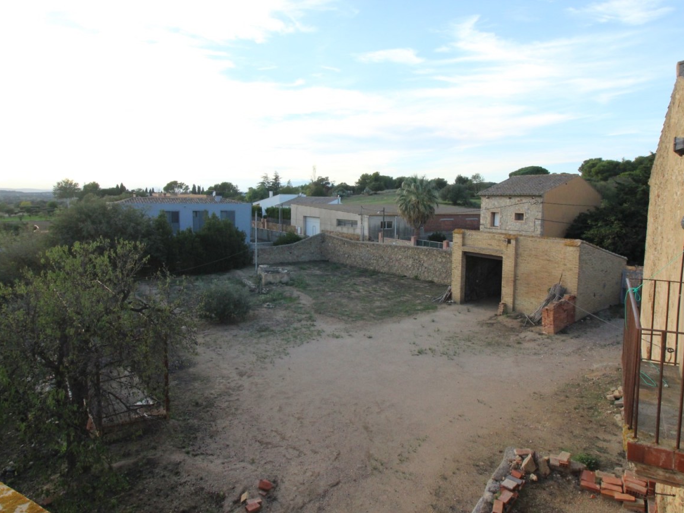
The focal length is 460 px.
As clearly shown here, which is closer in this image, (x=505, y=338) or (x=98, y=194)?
(x=505, y=338)

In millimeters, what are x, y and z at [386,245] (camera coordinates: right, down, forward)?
(2933, -732, 30516)

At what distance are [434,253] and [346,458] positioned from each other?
62.7 feet

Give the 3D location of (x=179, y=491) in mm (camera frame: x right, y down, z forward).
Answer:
(-2862, 4139, 8208)

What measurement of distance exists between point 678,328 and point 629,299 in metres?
1.18

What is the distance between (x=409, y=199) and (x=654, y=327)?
86.6 feet

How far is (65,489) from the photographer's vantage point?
25.9ft

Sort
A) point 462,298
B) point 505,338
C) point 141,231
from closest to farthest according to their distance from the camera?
point 505,338, point 462,298, point 141,231

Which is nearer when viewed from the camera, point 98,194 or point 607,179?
point 607,179

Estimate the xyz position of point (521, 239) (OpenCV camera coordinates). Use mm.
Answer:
(7552, -715, 19341)

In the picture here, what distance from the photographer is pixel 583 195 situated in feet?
89.4

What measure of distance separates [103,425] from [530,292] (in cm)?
1606

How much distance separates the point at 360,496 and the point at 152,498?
356 cm

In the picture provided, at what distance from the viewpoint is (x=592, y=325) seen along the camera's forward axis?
17.2m

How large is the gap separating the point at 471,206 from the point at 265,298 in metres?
42.1

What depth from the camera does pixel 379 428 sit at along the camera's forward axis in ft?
34.2

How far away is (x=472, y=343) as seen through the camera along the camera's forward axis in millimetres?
16532

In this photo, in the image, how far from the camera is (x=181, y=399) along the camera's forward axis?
12.0 meters

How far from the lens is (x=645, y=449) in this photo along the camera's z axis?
3.61m

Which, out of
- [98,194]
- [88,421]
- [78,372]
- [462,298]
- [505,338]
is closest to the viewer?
[78,372]

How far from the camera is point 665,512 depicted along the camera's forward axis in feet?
18.6

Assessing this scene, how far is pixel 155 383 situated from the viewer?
9.07 meters

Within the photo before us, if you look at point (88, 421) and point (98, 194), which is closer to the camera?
point (88, 421)
